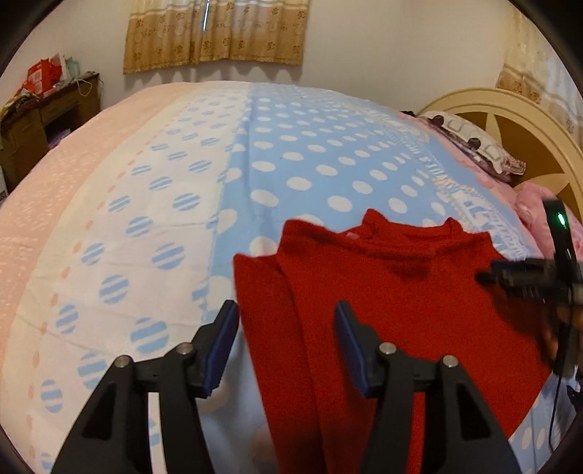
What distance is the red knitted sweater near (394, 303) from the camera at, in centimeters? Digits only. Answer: 16.3
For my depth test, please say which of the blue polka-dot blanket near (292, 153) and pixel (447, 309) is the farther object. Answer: blue polka-dot blanket near (292, 153)
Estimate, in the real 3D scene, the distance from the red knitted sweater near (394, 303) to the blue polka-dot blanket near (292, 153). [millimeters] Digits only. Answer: 257
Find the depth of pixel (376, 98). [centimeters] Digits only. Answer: 161.9
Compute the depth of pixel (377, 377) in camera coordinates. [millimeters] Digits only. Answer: 65
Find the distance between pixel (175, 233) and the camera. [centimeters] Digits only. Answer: 18.9
